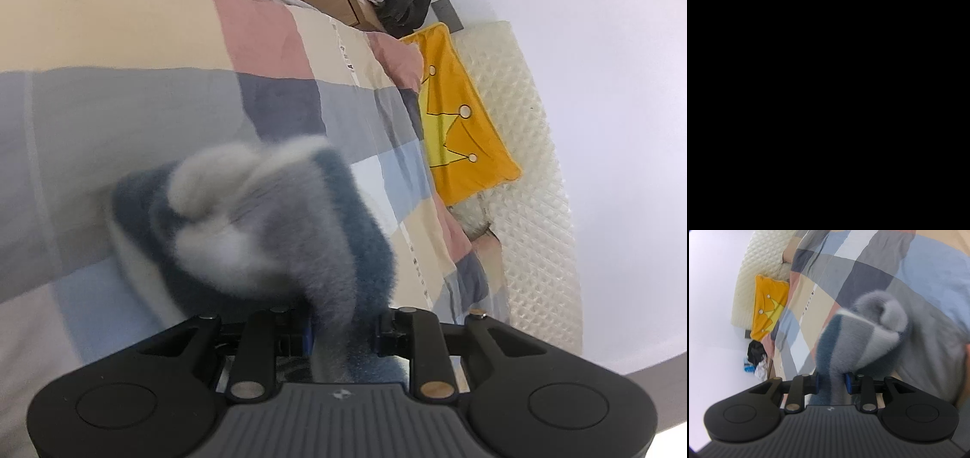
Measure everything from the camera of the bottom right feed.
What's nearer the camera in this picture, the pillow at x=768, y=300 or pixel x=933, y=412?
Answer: pixel x=933, y=412
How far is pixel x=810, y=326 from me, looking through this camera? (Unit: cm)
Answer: 57.5 cm
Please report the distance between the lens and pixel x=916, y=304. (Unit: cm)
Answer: 21.1 cm
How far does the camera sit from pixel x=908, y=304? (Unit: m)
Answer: 0.226 m
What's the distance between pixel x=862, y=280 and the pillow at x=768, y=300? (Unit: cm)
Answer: 90.3 cm
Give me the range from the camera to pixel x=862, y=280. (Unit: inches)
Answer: 13.7 in
